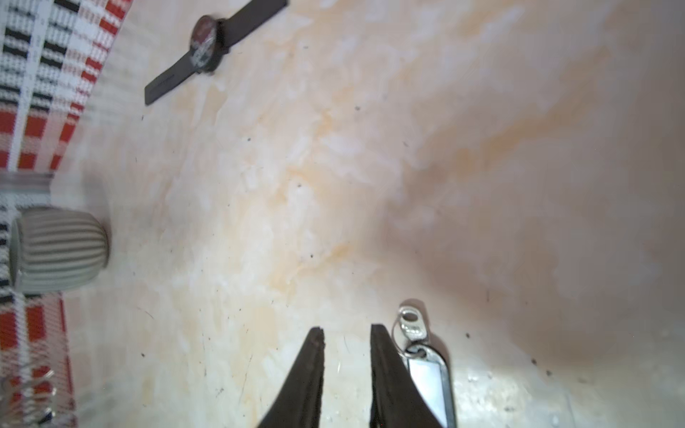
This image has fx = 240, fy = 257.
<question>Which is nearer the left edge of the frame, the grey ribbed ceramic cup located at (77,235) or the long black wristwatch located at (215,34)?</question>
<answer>the grey ribbed ceramic cup</answer>
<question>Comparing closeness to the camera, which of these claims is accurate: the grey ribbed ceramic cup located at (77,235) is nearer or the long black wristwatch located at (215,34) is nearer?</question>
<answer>the long black wristwatch is nearer</answer>
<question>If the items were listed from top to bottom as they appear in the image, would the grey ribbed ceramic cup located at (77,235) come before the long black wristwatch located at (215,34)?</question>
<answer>no</answer>
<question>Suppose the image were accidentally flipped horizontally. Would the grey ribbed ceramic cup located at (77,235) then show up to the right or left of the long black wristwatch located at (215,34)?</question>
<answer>right</answer>
